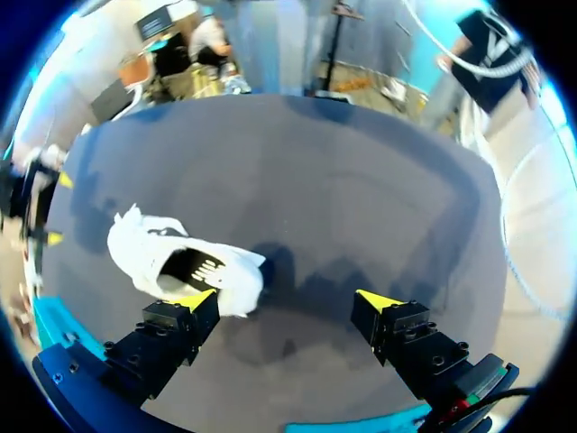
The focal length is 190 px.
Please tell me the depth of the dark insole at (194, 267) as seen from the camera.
227 mm
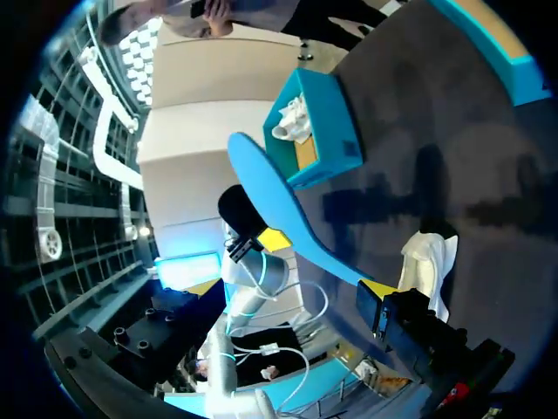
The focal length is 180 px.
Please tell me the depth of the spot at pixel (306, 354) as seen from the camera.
1068 mm
